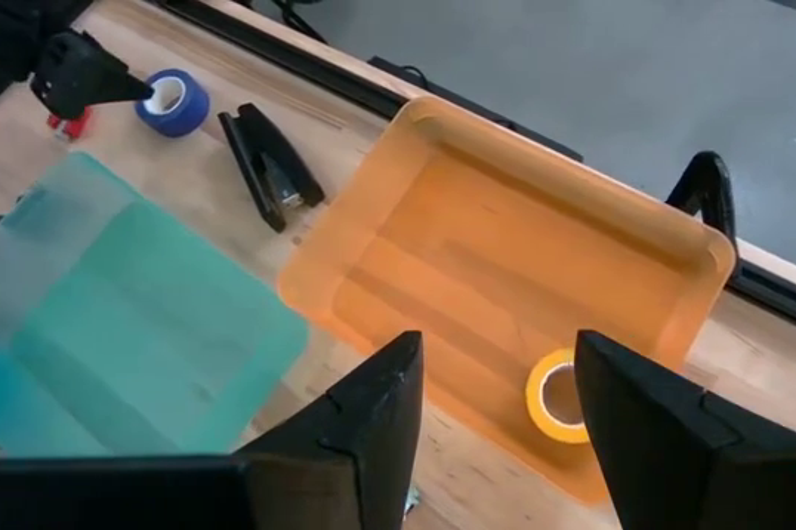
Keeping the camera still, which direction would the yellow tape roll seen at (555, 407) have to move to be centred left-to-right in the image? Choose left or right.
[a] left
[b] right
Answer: a
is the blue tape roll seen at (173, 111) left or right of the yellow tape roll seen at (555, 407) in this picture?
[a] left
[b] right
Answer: a
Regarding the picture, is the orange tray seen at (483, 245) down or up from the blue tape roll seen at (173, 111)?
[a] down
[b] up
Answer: a
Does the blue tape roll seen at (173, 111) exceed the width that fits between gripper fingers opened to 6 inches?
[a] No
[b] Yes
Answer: a
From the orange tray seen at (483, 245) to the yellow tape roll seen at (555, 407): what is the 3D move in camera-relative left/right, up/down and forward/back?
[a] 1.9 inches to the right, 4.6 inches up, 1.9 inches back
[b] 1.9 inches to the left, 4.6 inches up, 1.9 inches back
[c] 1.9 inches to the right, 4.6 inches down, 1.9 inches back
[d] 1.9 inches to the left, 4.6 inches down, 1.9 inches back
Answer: c
